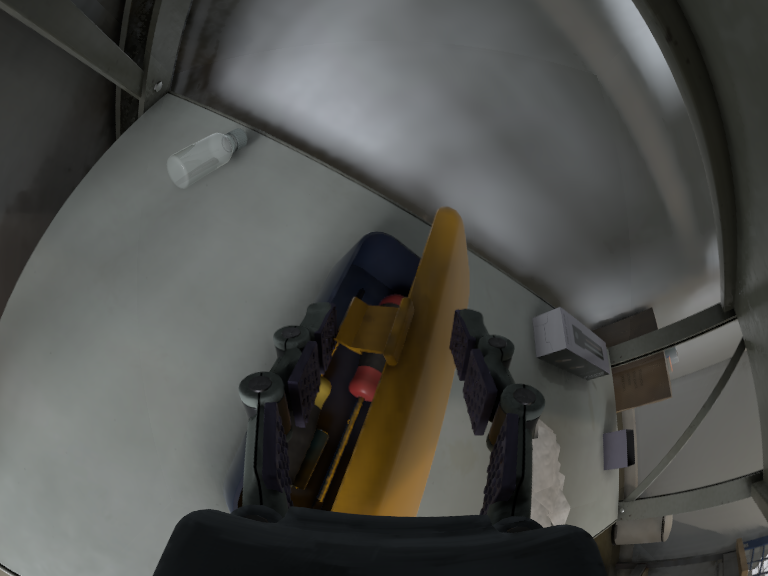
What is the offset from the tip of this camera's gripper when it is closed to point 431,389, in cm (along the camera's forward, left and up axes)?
(2.8, -2.2, -3.1)

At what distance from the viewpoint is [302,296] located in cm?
27.5

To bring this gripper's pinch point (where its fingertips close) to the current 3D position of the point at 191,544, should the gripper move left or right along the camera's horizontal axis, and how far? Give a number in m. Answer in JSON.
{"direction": "left", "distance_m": 0.035}

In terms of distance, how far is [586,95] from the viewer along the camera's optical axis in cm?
32.1

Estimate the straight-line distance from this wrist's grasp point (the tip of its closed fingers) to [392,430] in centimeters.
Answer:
3.8

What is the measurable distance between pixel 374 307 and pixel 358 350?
0.03m

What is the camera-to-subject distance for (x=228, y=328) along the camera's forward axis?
8.87 inches

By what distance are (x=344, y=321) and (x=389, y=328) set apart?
2.2cm

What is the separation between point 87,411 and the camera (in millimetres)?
136

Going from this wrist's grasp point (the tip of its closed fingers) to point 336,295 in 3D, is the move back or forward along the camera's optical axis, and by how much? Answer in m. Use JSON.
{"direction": "forward", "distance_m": 0.154}

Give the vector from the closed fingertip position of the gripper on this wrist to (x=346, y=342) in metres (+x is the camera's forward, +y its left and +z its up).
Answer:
(0.010, 0.022, -0.001)

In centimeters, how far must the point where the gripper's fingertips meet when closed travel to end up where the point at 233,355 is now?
14.8

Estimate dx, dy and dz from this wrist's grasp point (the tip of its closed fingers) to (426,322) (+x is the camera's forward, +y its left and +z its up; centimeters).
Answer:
(2.0, -1.7, 0.8)

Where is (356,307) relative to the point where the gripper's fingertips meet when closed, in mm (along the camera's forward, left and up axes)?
(21, 18, 15)

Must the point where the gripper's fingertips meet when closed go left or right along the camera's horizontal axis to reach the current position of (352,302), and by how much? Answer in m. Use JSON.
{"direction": "left", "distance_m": 0.020}

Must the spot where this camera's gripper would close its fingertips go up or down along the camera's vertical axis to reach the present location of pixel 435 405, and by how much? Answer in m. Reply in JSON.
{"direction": "down", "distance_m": 0.046}

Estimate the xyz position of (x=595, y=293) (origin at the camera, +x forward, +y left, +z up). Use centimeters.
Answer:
(73.2, -58.2, -1.5)

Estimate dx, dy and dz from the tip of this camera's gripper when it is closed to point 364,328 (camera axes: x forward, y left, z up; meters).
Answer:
(0.015, 0.014, 0.005)

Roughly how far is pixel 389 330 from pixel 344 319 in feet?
0.07

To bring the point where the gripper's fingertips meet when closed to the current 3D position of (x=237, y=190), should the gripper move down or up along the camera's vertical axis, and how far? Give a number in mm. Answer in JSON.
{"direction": "up", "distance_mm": 120}
